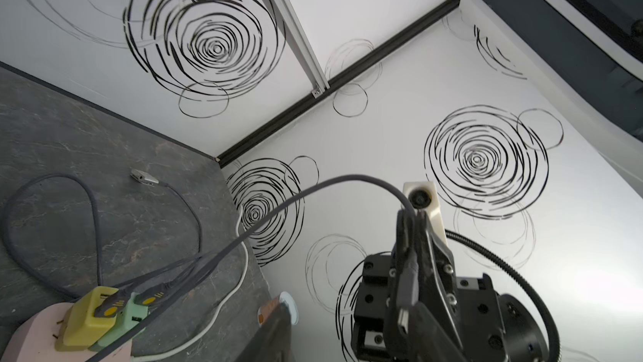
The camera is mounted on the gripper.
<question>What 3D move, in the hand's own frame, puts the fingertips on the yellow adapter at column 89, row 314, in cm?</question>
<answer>Left by 25.4 cm, then down by 14.6 cm, then forward by 9.9 cm.</answer>
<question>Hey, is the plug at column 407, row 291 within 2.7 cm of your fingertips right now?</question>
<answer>No.</answer>
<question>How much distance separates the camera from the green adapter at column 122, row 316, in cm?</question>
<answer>27.2 cm.</answer>
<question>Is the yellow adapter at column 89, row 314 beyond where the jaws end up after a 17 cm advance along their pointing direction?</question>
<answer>No.</answer>
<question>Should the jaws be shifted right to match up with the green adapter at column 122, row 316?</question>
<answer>No.</answer>
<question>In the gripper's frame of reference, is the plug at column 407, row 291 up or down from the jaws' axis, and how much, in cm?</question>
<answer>Down by 3.1 cm.</answer>
